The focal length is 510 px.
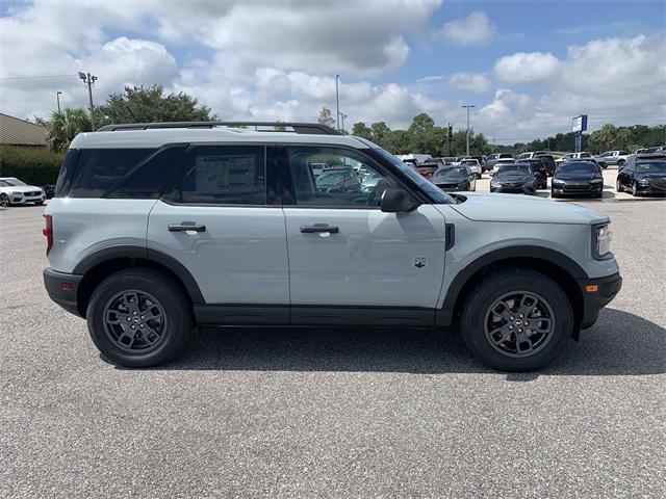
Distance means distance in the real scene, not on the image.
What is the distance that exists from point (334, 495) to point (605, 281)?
103 inches

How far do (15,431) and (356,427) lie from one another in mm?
2145

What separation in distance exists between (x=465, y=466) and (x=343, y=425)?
789mm

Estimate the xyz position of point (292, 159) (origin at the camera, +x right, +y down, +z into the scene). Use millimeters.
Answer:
(-317, -712, 3996)

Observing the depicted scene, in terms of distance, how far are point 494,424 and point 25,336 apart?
4.39m

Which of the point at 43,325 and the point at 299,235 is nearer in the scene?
the point at 299,235

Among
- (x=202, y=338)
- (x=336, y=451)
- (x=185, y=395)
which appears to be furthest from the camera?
(x=202, y=338)

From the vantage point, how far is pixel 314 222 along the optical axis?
382cm

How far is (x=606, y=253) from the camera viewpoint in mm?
3967

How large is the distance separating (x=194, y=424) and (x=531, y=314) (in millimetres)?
2561

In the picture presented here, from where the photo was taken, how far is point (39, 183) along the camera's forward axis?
1324 inches

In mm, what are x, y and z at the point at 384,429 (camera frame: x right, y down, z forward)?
(319, 1118, 3127)

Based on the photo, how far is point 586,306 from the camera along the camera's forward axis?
12.5ft

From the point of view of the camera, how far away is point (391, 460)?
9.23 ft

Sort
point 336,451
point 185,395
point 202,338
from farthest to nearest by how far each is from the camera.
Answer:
point 202,338, point 185,395, point 336,451

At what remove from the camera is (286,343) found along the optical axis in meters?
4.60

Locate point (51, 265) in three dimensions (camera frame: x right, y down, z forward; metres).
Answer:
(-2.34, 0.13, 4.19)

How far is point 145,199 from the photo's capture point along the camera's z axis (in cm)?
401

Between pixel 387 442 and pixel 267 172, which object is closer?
pixel 387 442

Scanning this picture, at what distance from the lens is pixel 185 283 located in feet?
13.1

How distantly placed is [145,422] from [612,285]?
3491mm

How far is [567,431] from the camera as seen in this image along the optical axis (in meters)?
3.06

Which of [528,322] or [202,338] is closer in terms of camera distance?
[528,322]
